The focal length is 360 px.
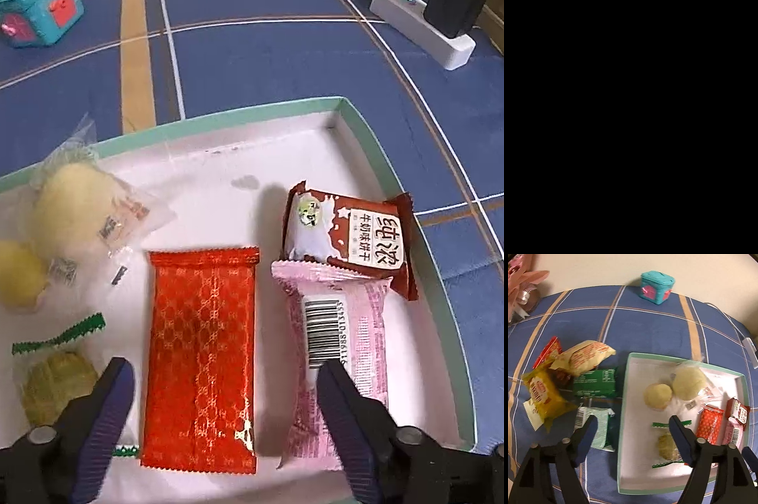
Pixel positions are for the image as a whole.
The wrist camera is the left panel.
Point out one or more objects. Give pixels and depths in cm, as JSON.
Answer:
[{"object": "red foil packet", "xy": [201, 355], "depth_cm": 17.6}, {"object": "pink barcoded packet", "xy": [334, 324], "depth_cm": 15.9}, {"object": "blue plaid table", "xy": [245, 41], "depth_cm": 28.2}]

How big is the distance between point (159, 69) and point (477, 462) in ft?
1.03

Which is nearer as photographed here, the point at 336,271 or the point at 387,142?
the point at 336,271

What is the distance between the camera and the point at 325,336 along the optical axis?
0.16 m

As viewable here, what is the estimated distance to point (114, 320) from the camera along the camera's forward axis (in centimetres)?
19.2

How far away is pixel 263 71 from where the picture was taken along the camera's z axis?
0.27 meters

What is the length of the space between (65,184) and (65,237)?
0.03m

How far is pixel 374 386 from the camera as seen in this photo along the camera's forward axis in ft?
0.49

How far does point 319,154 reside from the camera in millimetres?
238

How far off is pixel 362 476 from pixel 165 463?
0.414 ft

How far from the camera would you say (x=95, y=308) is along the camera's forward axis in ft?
0.64

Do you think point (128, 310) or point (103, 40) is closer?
point (128, 310)

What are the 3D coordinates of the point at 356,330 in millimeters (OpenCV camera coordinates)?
(48, 35, 158)

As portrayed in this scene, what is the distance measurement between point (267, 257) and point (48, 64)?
0.28m

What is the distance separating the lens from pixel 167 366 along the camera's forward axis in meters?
0.17

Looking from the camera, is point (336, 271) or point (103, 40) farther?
point (103, 40)

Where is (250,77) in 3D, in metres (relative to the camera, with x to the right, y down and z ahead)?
(0.000, -0.138, 0.264)

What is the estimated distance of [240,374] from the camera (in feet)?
0.57
